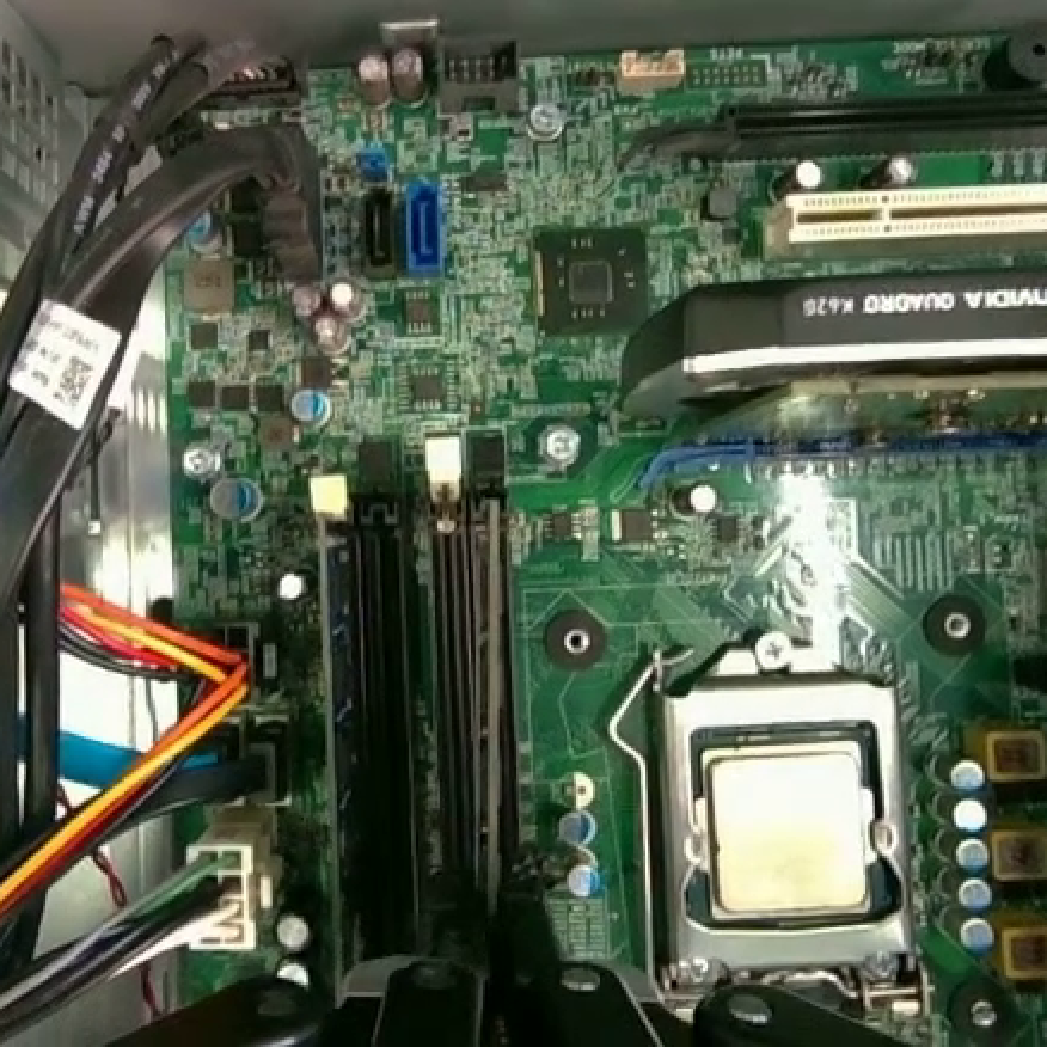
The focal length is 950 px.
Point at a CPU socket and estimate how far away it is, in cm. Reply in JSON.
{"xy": [782, 797], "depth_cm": 18.0}
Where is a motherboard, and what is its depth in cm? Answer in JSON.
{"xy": [672, 527], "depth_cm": 18.8}
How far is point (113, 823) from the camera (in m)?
0.144
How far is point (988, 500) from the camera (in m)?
0.187
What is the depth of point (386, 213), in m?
0.186
